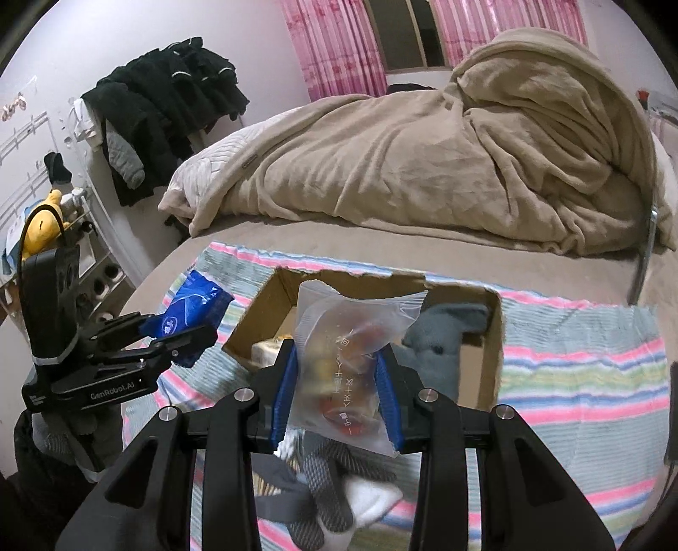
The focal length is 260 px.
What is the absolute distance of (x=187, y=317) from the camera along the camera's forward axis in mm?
176

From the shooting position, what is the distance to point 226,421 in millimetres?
63

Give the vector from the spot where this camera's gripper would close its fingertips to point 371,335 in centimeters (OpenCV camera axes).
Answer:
(1.6, -1.0, -1.2)

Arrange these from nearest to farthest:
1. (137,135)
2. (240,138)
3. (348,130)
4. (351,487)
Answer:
(351,487)
(348,130)
(240,138)
(137,135)

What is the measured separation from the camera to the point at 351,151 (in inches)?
18.46

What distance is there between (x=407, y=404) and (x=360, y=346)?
4.4 cm

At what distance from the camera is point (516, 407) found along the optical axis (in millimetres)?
174

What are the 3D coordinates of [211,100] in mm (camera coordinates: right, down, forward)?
(-806, -1156, 1273)

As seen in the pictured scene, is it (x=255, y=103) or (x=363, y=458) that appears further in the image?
(x=255, y=103)

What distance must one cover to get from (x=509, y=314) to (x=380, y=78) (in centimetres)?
273.4

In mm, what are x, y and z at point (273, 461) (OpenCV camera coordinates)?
(-49, 146, 166)

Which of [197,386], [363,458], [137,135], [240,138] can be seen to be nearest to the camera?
[363,458]

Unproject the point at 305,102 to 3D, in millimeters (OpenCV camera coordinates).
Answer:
(-341, -2023, 2517)

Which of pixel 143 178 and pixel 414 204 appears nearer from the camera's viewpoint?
pixel 414 204

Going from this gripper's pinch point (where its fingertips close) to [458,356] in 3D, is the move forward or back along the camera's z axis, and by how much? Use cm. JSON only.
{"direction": "forward", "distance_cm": 7.9}

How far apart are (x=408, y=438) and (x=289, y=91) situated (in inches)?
120.55

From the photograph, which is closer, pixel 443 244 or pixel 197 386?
pixel 197 386

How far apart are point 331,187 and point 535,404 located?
0.478 m

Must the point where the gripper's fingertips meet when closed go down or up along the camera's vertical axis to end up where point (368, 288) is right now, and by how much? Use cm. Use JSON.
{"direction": "up", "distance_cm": 2.6}

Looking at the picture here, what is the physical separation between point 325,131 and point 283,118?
135mm

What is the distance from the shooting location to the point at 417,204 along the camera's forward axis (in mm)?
431

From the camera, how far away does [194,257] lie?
0.594m

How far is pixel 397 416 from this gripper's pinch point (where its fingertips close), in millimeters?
62

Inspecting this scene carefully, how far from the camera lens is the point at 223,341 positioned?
13.52 inches

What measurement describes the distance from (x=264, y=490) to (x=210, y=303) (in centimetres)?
16.7

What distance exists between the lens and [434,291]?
23.9 cm

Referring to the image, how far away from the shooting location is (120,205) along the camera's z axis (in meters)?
1.182
